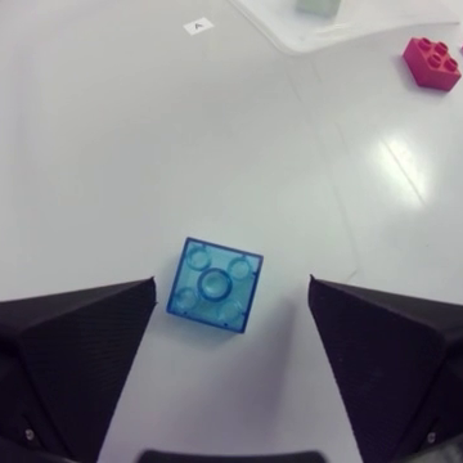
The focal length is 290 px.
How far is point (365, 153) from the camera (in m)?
0.140
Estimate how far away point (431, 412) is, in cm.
3.7
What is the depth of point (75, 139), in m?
0.152
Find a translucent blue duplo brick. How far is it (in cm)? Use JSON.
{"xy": [219, 269], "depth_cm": 10.8}
